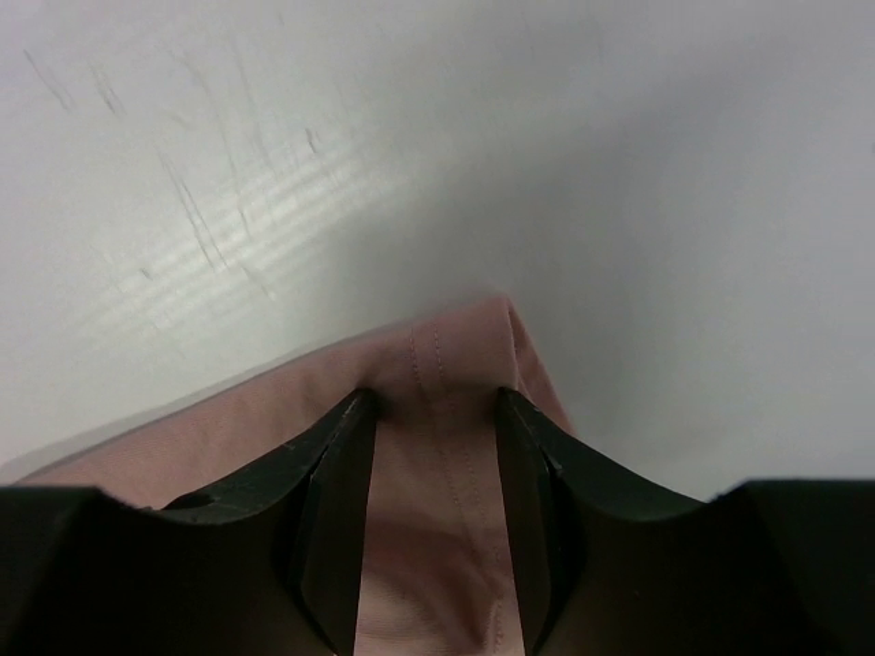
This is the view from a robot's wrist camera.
Question: tool tip to the pink cloth at (439, 595), distance please
Answer: 7.0 cm

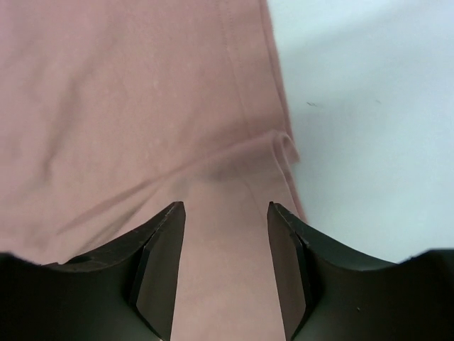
Question: tool tip to the pink cloth at (140, 104), distance please
Answer: 10.2 cm

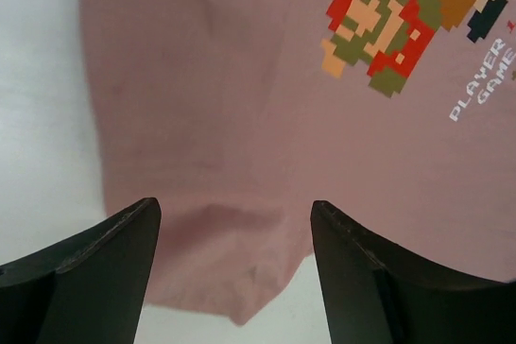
Question: tool tip to the t-shirt at (276, 73), distance please
Answer: 13.7 cm

